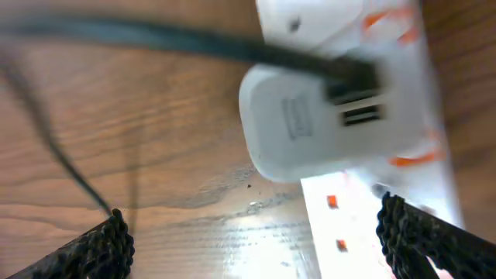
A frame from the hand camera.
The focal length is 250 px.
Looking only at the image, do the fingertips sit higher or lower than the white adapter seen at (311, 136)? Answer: Lower.
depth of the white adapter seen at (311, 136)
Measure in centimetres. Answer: 9.2 centimeters.
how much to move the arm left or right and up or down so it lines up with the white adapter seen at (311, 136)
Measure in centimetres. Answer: Right 2.4 centimeters, up 3.4 centimeters.
